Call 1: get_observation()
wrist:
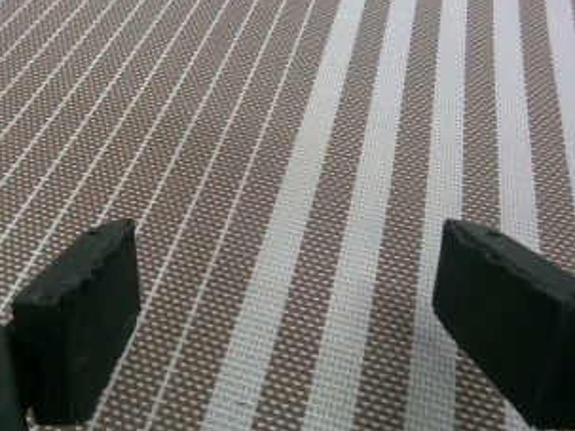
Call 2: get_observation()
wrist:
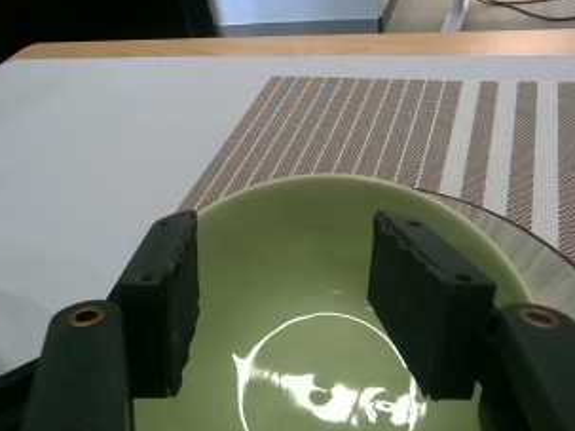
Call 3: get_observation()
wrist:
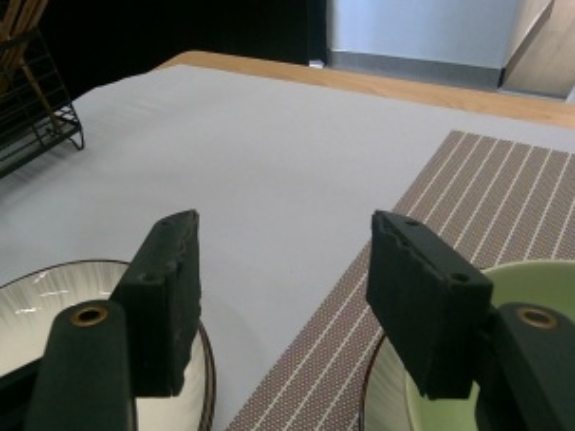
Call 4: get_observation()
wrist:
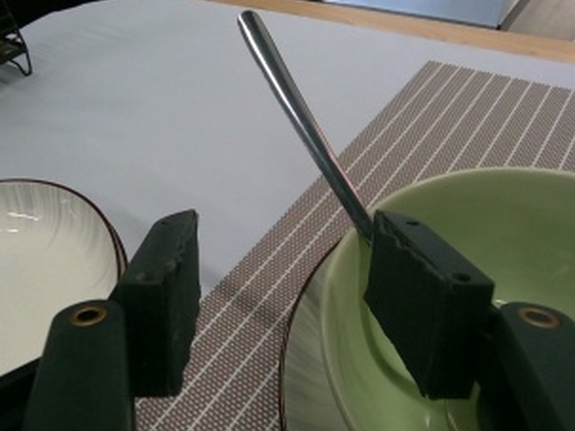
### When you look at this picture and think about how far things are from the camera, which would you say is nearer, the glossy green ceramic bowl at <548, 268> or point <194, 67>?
I'd say the glossy green ceramic bowl at <548, 268>.

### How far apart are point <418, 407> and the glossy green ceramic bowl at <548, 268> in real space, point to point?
About 0.070 meters apart.

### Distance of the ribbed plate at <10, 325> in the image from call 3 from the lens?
I'd estimate 0.240 meters.

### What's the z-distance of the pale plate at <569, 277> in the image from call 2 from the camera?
0.163 meters, roughly.

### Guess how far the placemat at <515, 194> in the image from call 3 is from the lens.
Looks like 0.312 meters.

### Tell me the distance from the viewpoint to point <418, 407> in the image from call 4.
That's 0.156 meters.

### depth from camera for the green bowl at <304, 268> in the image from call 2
0.177 meters.

